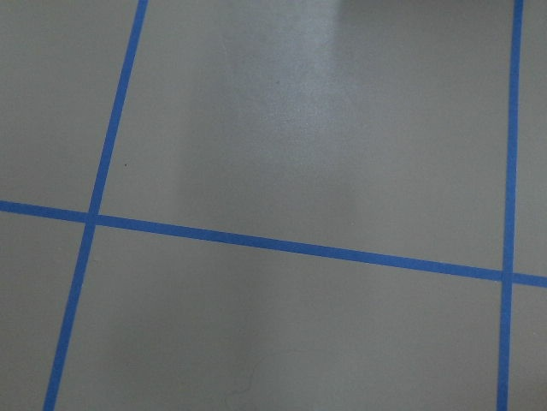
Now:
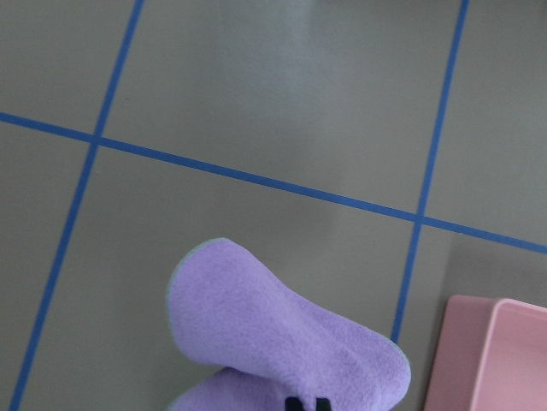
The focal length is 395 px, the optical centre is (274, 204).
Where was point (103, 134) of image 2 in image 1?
[101, 211]
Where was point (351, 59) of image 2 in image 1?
[391, 86]
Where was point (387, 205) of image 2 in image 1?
[463, 263]
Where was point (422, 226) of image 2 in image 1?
[513, 286]
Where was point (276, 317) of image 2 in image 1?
out of view
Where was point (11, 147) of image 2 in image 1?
out of view
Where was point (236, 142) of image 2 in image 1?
[261, 203]
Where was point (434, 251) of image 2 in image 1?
[534, 317]
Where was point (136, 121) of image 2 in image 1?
[138, 191]
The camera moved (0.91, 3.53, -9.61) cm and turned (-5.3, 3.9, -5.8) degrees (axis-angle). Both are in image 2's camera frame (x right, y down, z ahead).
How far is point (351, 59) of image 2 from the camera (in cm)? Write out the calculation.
Same point in image 1: (391, 86)
Lens distortion: small
Corrected for the turn = (391, 86) rotated by (5.3, -3.9, 5.8) degrees = (379, 59)
Shift in x = 379 − 351 = 28 px
Pixels from centre = 379 − 274 = 105 px
Depth = (focal length × move right − pixels from centre × move ahead) / shift = (395 × 0.91 − 105 × (-9.61)) / 28 = (359.45 − (-1009.05)) / 28 = 1368.5 / 28 = 48.9 cm
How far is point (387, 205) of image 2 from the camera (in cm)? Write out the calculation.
Same point in image 1: (463, 263)
Lens distortion: small
Corrected for the turn = (463, 263) rotated by (5.3, -3.9, 5.8) degrees = (424, 242)
Shift in x = 424 − 387 = 37 px
Pixels from centre = 424 − 274 = 150 px
Depth = (focal length × move right − pixels from centre × move ahead) / shift = (395 × 0.91 − 150 × (-9.61)) / 37 = (359.45 − (-1441.5)) / 37 = 1800.95 / 37 = 48.7 cm
